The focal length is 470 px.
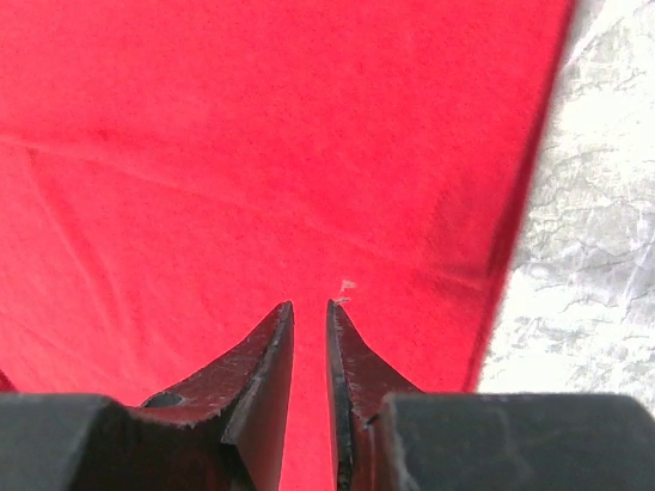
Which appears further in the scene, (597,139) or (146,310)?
(146,310)

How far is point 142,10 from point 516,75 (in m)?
0.16

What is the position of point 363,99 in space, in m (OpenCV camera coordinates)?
(0.013, -0.052, 0.168)

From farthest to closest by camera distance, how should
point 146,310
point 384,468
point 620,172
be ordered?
point 146,310, point 620,172, point 384,468

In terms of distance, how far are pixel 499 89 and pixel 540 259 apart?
5.8cm

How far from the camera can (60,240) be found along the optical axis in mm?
298

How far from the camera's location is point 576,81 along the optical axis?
0.14m

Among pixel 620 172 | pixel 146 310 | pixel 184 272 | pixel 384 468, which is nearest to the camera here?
pixel 384 468

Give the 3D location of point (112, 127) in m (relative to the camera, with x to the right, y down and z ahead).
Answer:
(-0.110, -0.060, 0.239)

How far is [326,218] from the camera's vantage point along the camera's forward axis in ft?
0.63

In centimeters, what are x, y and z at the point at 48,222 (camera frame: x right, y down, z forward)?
(-17.9, -1.4, 29.8)

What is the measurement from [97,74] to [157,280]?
11.0cm

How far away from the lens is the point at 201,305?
0.820 ft

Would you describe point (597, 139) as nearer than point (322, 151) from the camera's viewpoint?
Yes

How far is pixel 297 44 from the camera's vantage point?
0.17 meters

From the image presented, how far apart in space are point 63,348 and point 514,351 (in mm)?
320

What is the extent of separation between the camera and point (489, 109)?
0.15 meters

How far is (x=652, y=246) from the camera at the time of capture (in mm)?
141

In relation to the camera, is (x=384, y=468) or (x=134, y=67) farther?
(x=134, y=67)

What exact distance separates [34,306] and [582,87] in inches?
14.74

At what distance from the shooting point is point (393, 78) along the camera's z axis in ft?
0.53

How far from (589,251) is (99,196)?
242 mm

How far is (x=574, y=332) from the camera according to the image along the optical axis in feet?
0.53
